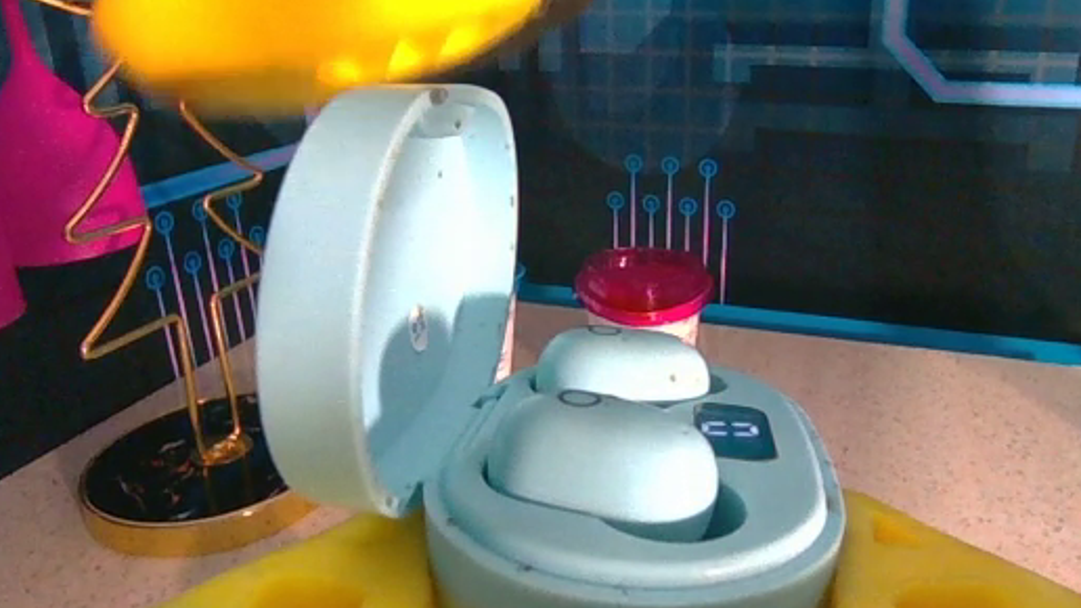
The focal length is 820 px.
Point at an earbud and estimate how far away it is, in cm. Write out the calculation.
Location: (629, 464)
Edge pixels: (498, 426), (715, 492)
Span in the image = √((715 − 498)² + (492 − 426)²) = 227 px
Actual span ≈ 2.2 cm
Depth = focal length × actual span / span in the image = 820 × 2.2 / 227 = 7.9 cm
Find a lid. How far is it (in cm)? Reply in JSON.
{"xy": [386, 275], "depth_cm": 8.4}
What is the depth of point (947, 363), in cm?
66.0
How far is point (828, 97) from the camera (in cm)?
71.3
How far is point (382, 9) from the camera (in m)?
0.109
